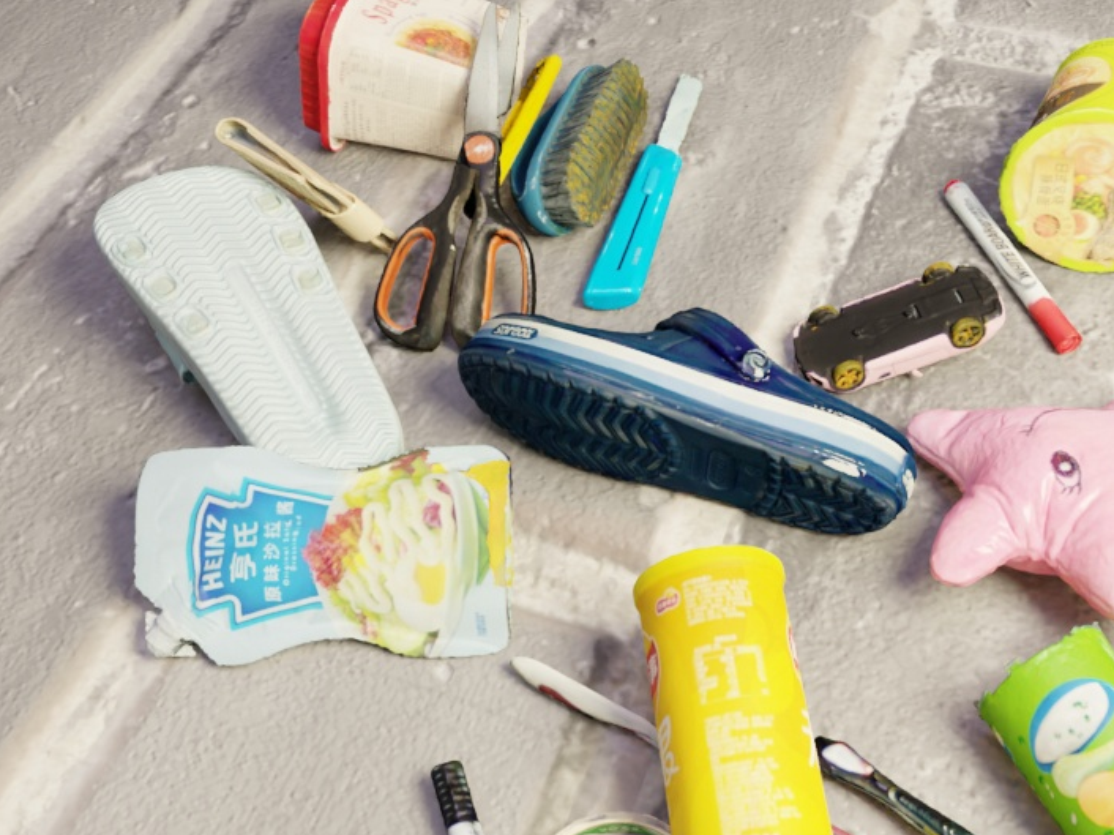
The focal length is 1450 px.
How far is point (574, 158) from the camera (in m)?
0.901
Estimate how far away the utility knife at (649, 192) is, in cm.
93.1
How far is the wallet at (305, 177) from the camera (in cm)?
86.6
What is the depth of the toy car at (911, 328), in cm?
83.1
